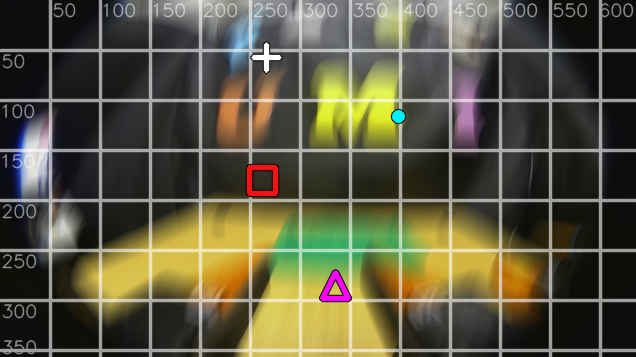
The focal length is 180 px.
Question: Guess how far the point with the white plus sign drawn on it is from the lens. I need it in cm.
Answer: approximately 61.0 centimetres

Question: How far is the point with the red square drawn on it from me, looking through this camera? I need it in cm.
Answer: approximately 67.1 centimetres

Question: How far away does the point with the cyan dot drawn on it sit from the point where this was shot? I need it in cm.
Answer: approximately 57.0 centimetres

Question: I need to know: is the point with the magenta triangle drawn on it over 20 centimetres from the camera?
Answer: yes

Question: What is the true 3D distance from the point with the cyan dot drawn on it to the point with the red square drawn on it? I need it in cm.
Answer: approximately 58.1 centimetres

